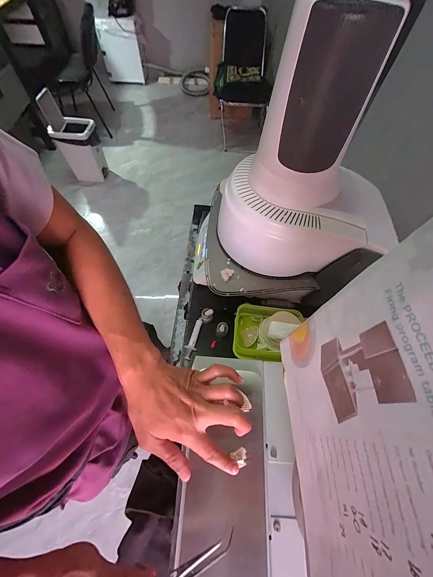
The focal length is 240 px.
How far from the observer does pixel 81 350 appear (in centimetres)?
31.5

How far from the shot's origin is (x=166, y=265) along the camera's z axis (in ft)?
5.247

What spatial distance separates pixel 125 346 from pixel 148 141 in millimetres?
2380

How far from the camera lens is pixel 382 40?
0.911 ft

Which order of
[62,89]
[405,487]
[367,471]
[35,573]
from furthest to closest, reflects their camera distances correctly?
[62,89] > [35,573] > [367,471] > [405,487]

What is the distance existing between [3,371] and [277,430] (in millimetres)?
333

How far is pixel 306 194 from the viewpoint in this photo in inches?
16.09

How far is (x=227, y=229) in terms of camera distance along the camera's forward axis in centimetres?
52.2

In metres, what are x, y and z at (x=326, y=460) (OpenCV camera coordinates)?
(0.072, 0.113, 0.155)

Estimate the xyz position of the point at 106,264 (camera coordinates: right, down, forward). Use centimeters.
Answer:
(-15.5, -3.4, 33.5)

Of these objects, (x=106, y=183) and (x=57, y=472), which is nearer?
(x=57, y=472)

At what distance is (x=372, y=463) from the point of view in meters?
0.115

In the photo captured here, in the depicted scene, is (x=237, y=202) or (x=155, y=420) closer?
(x=155, y=420)

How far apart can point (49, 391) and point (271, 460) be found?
29.4cm

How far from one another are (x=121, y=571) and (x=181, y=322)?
45.6 centimetres

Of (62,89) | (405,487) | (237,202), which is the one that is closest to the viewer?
(405,487)

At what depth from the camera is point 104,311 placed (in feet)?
0.981

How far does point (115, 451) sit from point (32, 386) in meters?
0.268

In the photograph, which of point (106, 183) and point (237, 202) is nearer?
point (237, 202)

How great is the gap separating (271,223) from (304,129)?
0.256 meters

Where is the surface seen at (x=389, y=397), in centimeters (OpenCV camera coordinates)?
(7.8, 4.9, 10.7)

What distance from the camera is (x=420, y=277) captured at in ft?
0.304

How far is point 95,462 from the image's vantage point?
39.6cm
